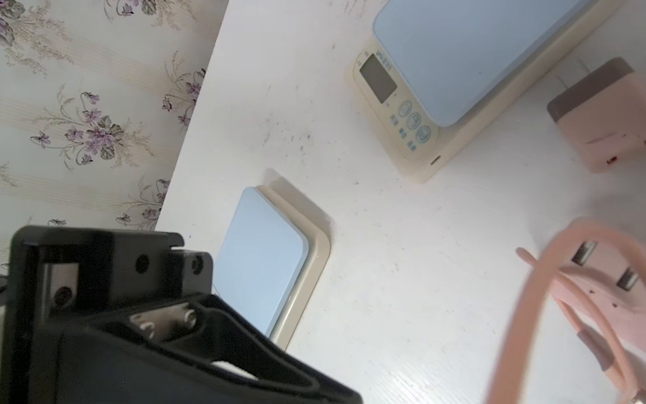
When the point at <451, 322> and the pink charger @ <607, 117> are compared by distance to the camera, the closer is the pink charger @ <607, 117>.
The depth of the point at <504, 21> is 260 millimeters.
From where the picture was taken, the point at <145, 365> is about 95 millimeters away.
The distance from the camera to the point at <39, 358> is 97 millimeters.
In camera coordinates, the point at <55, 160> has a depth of 579 millimeters.
